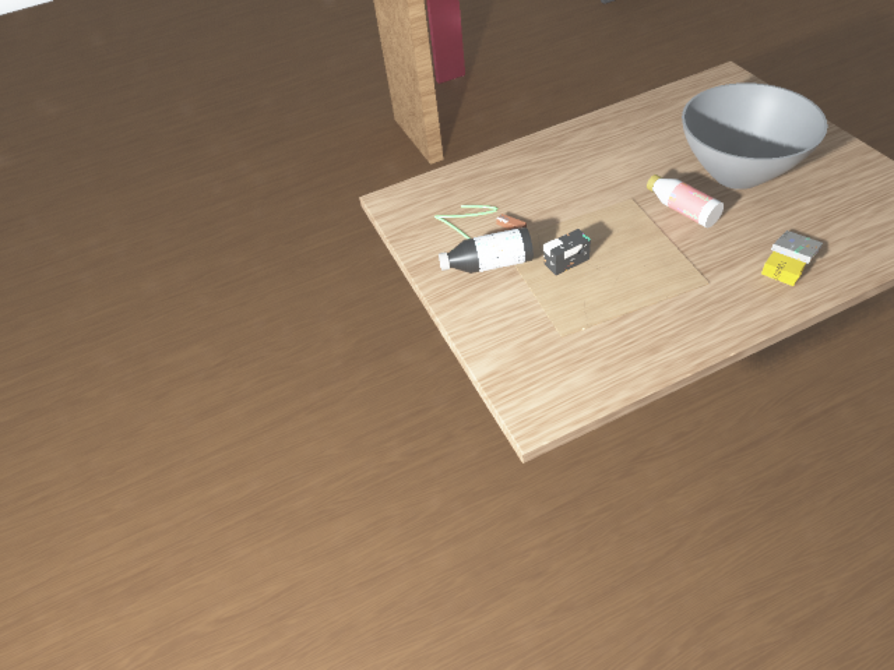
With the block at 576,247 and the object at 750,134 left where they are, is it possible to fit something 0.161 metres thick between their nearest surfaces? yes
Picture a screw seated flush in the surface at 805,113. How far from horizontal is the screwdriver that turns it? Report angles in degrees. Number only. 20
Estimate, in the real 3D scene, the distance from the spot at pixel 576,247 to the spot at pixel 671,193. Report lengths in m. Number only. 0.222
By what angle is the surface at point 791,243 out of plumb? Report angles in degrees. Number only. 72
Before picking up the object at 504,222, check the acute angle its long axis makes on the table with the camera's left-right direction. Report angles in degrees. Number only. 35
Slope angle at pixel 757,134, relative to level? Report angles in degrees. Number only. 53
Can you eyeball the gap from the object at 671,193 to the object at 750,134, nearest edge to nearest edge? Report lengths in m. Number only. 0.043
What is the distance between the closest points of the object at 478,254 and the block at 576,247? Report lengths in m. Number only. 0.020
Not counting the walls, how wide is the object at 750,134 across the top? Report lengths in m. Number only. 0.227
